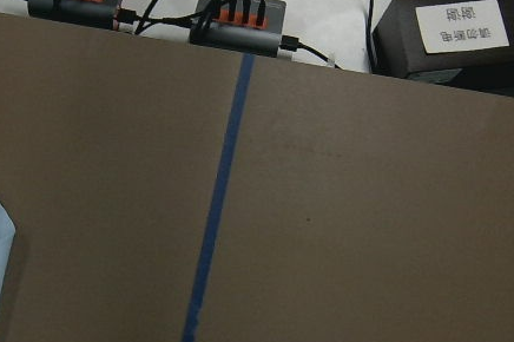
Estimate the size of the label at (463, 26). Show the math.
Actual size ≈ 8.0 cm
Endpoints: (421, 31), (502, 22)
Apparent size = √((502 − 421)² + (31 − 22)²) = 81 px
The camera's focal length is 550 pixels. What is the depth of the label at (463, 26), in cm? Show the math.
Distance from the camera = focal length × actual size / apparent size = 550 × 8.0 / 81 = 54.3 cm
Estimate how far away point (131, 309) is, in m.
0.43
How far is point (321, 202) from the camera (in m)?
0.45
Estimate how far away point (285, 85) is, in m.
0.47
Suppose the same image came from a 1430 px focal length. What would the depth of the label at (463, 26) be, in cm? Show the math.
Distance from the camera = focal length × actual size / apparent size = 1430 × 8.0 / 81 = 141.2 cm
